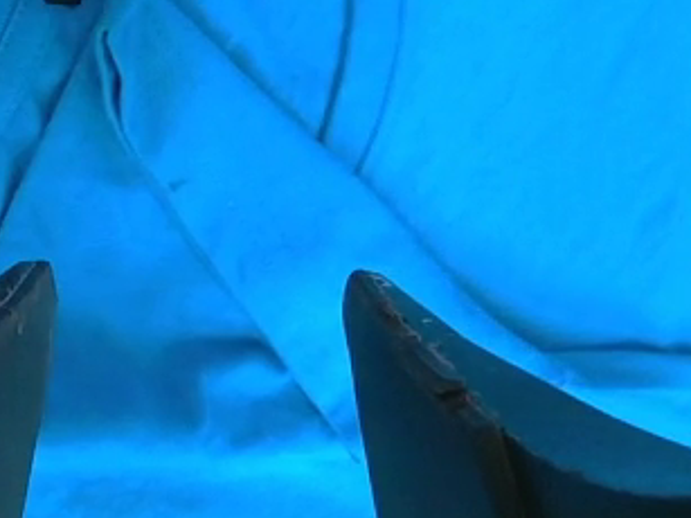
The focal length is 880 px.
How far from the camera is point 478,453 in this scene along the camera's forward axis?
81 mm

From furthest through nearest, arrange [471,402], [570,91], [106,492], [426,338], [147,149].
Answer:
[570,91] > [106,492] > [147,149] > [426,338] > [471,402]

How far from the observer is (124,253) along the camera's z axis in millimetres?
212

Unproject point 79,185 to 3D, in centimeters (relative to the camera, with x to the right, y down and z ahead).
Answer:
(-6.2, -1.7, 19.7)

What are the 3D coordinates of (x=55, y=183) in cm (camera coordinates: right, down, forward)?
(-6.7, -1.7, 19.4)

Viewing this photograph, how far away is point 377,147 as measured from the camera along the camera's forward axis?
0.238 m

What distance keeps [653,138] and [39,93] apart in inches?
7.63

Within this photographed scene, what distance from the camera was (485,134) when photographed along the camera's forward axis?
0.255m

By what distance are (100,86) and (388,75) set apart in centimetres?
7.8

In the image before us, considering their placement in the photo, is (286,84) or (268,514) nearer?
(286,84)

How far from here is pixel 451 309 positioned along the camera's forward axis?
272 mm

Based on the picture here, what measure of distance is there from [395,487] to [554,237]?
0.185 meters

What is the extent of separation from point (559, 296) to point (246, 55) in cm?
14.7

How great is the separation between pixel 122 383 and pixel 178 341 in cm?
1.8

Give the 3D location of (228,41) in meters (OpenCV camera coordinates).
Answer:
(-0.027, -0.051, 0.201)

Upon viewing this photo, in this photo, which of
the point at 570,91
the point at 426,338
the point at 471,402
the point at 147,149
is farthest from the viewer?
the point at 570,91

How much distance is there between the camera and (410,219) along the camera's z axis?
0.256 metres

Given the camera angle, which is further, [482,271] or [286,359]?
[482,271]

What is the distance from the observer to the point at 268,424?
0.252m

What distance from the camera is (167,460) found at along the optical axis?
0.236 m

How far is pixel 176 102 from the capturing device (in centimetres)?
19.7

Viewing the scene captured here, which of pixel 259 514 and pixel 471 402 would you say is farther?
pixel 259 514
